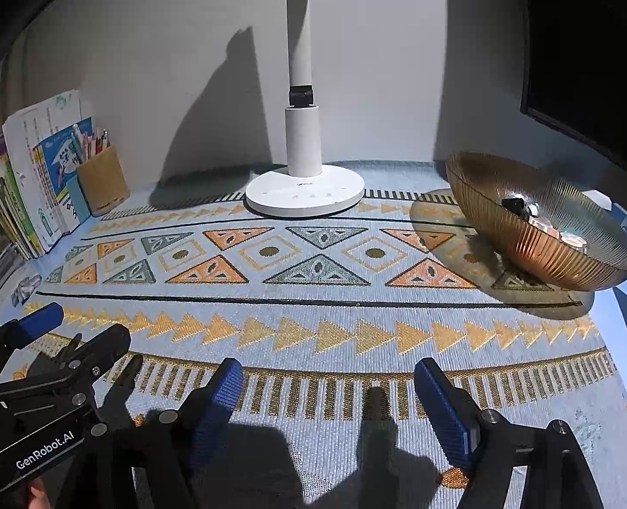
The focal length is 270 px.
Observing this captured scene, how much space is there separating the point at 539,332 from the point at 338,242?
201 millimetres

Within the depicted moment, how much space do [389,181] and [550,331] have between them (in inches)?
11.86

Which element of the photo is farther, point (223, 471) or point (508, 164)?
point (508, 164)

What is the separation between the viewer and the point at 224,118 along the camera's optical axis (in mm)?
389

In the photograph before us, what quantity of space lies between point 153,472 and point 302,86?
14.73 inches

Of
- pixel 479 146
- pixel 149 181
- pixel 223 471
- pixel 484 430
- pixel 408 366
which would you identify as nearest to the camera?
pixel 484 430

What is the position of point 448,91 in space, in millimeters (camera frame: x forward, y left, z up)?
(321, -203, 265)

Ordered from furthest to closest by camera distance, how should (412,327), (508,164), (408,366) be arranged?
1. (508,164)
2. (412,327)
3. (408,366)

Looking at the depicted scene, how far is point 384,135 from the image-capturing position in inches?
15.18

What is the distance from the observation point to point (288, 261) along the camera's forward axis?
236 mm

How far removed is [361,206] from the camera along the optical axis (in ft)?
1.04

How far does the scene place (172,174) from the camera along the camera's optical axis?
451mm

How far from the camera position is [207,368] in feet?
0.49

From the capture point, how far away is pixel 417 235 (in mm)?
262

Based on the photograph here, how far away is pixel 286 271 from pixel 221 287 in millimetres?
57

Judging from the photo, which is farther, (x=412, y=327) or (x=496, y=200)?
(x=496, y=200)

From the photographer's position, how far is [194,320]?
0.18 metres

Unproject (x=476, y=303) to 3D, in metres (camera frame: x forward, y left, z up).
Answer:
(0.182, -0.130, -0.036)

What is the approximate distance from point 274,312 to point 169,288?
0.351 ft

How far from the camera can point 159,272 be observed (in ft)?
0.78

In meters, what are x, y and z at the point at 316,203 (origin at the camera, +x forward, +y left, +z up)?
(0.291, -0.003, 0.057)

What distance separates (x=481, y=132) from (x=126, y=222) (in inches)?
23.36
